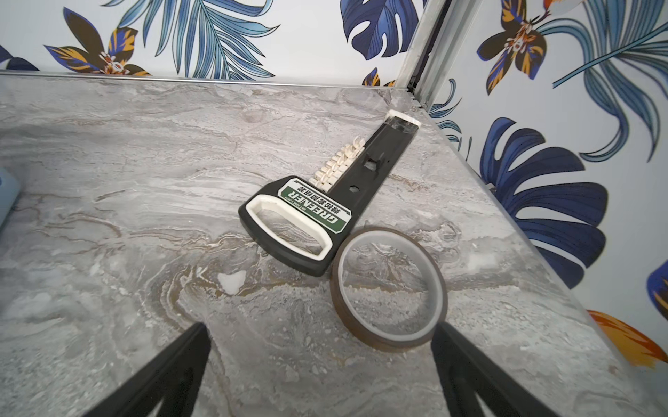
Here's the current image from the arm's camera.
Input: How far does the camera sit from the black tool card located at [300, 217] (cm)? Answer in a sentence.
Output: In this image, the depth of the black tool card located at [300, 217] is roughly 21.2 centimetres.
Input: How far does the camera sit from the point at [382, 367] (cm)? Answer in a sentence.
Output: In this image, the depth of the point at [382, 367] is roughly 16.1 centimetres.
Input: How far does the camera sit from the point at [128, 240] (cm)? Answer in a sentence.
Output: In this image, the depth of the point at [128, 240] is roughly 19.2 centimetres.
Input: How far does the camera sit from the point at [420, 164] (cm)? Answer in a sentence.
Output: In this image, the depth of the point at [420, 164] is roughly 30.2 centimetres.
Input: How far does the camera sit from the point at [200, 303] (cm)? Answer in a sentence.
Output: In this image, the depth of the point at [200, 303] is roughly 17.0 centimetres.
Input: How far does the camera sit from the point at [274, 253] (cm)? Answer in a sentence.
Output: In this image, the depth of the point at [274, 253] is roughly 19.6 centimetres.
